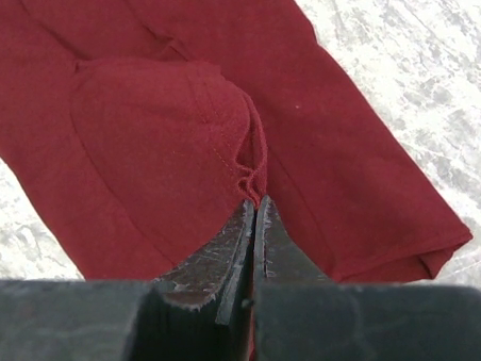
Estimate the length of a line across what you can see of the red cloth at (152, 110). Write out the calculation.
Real span ≈ 25.0 cm
Endpoints: (31, 200), (295, 4)
Apparent span = √((295 - 31)² + (200 - 4)²) = 329 px
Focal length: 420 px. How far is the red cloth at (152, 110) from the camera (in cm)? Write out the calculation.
Depth = focal length · real span / apparent span = 420 · 25.0 / 329 = 31.9 cm
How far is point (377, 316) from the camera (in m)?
0.032
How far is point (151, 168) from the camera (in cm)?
29.7
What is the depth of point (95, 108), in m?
0.307
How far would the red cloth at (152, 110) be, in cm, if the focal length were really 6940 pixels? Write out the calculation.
Depth = focal length · real span / apparent span = 6940 · 25.0 / 329 = 527.4 cm
